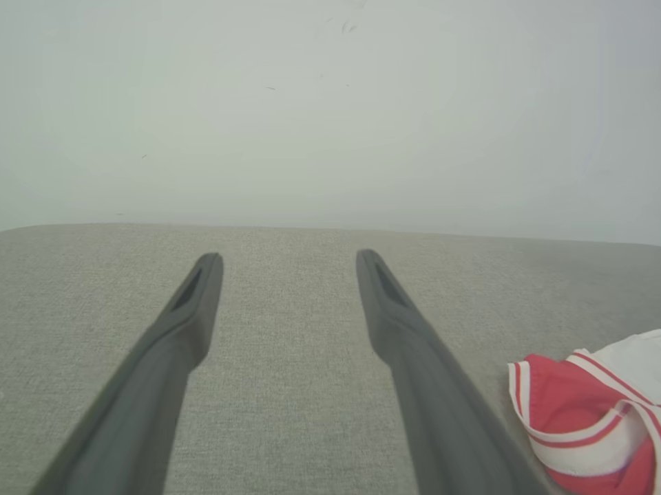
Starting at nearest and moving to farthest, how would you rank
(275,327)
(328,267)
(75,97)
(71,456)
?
(71,456) → (275,327) → (328,267) → (75,97)

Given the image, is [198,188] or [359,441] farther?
[198,188]

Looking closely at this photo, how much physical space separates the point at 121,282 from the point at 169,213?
303 mm

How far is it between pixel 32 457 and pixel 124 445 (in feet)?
0.668

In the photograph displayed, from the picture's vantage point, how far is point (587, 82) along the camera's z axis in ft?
1.849

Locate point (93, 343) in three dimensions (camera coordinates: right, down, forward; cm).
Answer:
(-18.1, 7.4, 24.5)

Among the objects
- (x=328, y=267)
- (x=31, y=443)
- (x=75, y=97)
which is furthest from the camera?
(x=75, y=97)

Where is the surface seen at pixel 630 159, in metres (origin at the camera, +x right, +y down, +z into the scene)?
(0.564, -0.167, 0.651)

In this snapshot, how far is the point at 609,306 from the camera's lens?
36.9cm

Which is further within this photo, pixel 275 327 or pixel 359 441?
pixel 275 327

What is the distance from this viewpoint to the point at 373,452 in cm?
20.8

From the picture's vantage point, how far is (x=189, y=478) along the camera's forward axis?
7.15 inches

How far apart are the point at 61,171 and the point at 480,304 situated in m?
0.645

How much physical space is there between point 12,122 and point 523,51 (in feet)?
2.629

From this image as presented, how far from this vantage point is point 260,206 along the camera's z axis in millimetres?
597

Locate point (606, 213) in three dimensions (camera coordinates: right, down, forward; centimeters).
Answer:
(55.8, -6.9, 70.8)

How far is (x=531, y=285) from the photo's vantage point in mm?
384

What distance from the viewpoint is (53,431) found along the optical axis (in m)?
0.189

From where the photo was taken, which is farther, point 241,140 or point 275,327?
point 241,140

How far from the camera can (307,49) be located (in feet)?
1.581

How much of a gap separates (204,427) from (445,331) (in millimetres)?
204

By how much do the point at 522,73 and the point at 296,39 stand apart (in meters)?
0.360

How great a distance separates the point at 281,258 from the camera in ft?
1.230
